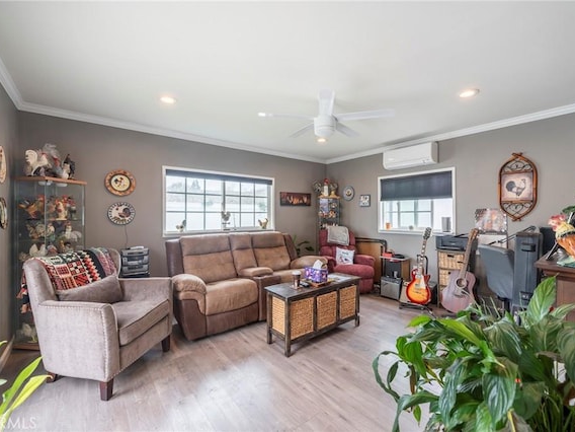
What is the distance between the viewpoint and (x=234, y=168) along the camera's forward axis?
4.48 m

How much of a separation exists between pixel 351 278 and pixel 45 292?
109 inches

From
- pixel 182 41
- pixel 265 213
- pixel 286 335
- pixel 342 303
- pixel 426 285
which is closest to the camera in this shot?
pixel 182 41

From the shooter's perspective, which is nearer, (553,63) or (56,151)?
(553,63)

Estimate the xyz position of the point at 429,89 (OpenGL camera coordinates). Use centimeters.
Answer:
(134, 118, -244)

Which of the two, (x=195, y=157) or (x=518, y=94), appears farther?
(x=195, y=157)

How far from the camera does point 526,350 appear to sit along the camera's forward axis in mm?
637

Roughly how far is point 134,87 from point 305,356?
9.67 feet

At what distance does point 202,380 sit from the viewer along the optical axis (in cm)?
213

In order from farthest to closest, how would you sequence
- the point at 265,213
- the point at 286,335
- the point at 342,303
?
the point at 265,213
the point at 342,303
the point at 286,335

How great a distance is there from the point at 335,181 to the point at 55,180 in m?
4.36

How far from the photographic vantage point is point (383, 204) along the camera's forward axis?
15.5ft

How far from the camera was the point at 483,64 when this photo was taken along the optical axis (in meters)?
2.01

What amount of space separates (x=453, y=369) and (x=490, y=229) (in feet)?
11.8

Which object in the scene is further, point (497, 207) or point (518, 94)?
point (497, 207)

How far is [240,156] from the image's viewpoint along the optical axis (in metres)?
4.55

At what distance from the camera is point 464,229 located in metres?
3.67

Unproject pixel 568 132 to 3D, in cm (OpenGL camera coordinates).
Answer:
(314, 93, -284)

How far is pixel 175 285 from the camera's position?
2.85 meters

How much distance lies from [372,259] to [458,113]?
244cm

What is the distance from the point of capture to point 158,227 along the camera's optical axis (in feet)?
12.4

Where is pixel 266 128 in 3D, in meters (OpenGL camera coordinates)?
(-0.27, 1.18, -3.61)

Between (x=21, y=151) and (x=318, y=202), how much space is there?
4.34m
